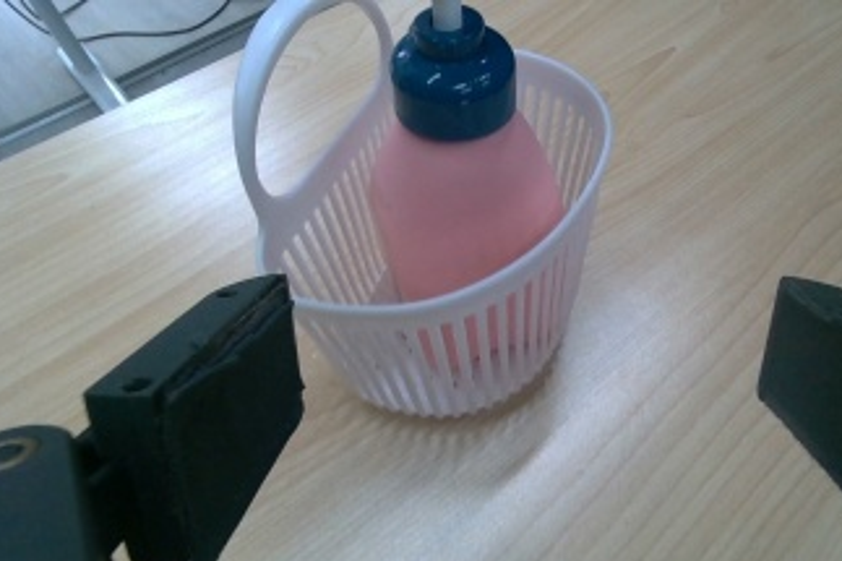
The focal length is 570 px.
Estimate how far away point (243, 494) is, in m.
0.080
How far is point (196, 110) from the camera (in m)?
0.366
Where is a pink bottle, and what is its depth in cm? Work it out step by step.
Position in the image: (465, 197)
Endpoints: (373, 169), (522, 120)
Size in the image = √((522 − 373)² + (169 − 120)²) = 157 px
Physical size ≈ 5.1 cm
Depth = focal length × physical size / size in the image = 570 × 5.1 / 157 = 18.5 cm
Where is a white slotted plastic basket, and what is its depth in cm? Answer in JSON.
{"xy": [405, 350], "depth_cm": 18.2}
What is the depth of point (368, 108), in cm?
21.5
